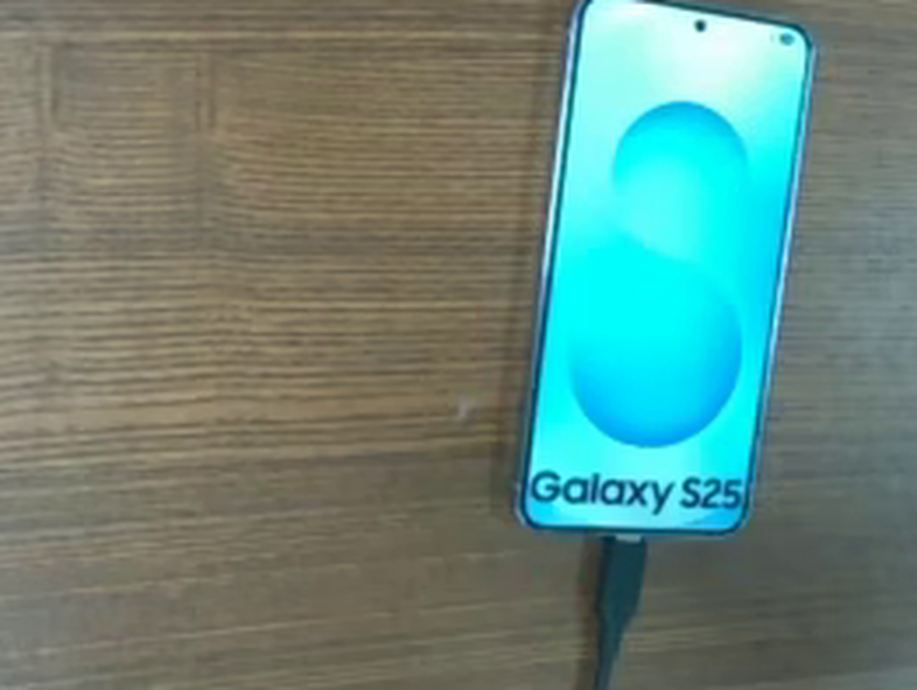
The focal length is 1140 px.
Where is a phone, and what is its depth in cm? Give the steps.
Position in the image: (684, 75)
Edge pixels: (628, 529), (697, 8)
Apparent size = √((697 - 628)² + (529 - 8)²) = 526 px
Physical size ≈ 14.4 cm
Depth = focal length · physical size / apparent size = 1140 · 14.4 / 526 = 31.2 cm
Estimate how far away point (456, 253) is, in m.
0.304
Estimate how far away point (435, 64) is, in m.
0.296
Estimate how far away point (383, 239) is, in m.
0.298
